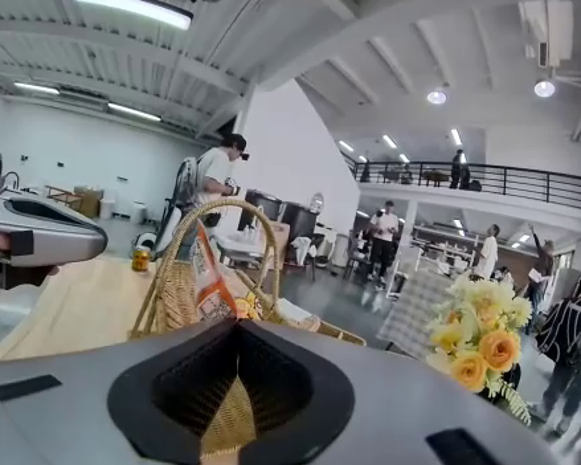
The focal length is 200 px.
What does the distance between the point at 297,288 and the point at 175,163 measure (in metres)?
4.240

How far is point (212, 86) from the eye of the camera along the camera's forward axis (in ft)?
8.315

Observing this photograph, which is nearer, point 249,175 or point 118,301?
point 118,301

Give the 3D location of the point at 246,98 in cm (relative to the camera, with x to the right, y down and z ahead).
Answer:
(-49.8, -174.2, 224.1)

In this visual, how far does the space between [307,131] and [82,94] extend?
15.991 ft

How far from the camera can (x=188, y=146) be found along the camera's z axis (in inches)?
172.92

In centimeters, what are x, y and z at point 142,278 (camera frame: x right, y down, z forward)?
(-51.2, 17.5, 57.5)

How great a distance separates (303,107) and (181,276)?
13.067 ft

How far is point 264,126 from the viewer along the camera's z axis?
2.401 meters

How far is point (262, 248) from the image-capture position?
1.681 meters

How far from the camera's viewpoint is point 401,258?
293.6 centimetres

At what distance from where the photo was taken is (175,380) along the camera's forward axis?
0.185ft

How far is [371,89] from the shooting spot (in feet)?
18.614

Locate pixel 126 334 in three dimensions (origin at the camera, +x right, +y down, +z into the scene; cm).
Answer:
(-34.3, 23.5, 31.9)

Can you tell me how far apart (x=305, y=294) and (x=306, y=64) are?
2.475 metres

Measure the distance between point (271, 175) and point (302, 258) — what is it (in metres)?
1.345

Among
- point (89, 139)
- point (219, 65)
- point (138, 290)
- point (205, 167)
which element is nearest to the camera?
point (138, 290)

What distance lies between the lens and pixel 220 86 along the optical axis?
7.230ft

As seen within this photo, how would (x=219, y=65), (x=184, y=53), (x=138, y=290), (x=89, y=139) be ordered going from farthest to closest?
(x=89, y=139)
(x=219, y=65)
(x=184, y=53)
(x=138, y=290)

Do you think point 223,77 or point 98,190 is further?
point 98,190

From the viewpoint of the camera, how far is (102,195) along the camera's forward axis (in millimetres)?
3382

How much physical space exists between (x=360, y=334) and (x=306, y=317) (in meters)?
1.504

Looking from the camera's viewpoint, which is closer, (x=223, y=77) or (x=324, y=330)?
(x=324, y=330)
